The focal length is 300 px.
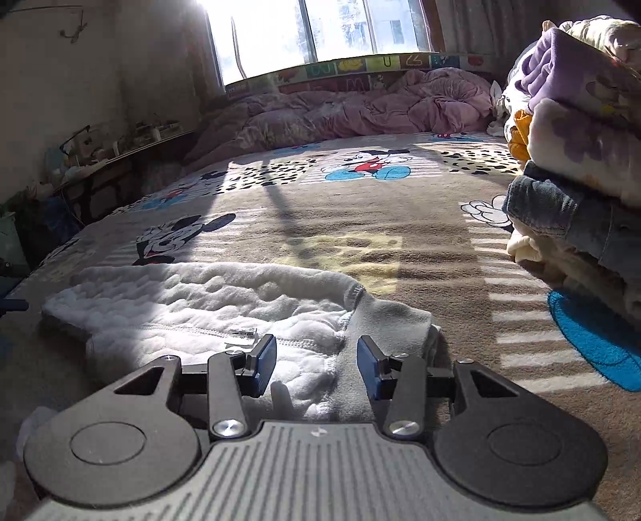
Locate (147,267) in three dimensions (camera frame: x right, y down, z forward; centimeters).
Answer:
(-18.9, -0.4, 29.8)

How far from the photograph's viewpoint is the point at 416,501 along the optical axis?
3.6cm

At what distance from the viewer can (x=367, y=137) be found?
1103 millimetres

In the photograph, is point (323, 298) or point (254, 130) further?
point (254, 130)

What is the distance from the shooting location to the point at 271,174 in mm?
749

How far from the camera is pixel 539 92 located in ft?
0.629

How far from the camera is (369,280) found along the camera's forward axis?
0.878 ft

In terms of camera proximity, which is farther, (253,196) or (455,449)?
(253,196)

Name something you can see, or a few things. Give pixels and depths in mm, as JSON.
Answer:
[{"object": "blanket", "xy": [421, 241], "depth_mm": 314}, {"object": "garment", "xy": [192, 305], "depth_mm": 233}]

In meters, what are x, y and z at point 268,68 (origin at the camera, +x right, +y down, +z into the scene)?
(-0.285, -1.185, 1.448)

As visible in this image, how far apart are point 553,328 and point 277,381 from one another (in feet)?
0.647

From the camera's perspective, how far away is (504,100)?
816mm

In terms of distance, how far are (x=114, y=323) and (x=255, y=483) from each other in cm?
24.0

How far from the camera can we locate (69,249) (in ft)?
2.004

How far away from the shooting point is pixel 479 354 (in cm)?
17.1

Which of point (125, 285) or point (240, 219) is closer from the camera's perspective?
point (125, 285)

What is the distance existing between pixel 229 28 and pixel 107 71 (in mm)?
1044

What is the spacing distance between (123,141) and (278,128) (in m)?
1.181
